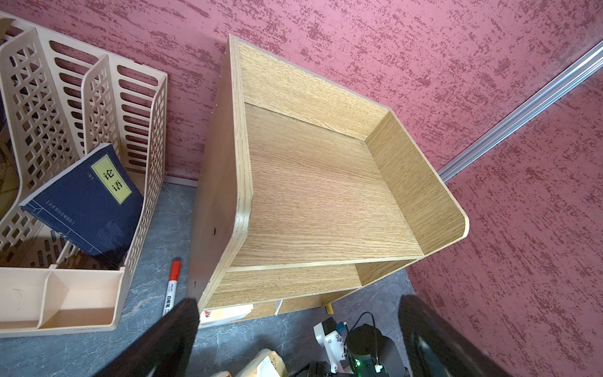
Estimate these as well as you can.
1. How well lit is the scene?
Brightly and fairly evenly lit
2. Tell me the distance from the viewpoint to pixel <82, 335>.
34.0 cm.
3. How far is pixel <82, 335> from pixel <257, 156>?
39.8 cm.
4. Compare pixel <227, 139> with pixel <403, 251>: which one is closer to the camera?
Pixel <227, 139>.
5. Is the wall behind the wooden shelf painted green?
No, the wall is a mottled pink.
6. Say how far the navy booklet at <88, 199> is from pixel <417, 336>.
46.6 cm.
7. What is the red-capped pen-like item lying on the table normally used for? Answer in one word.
Writing
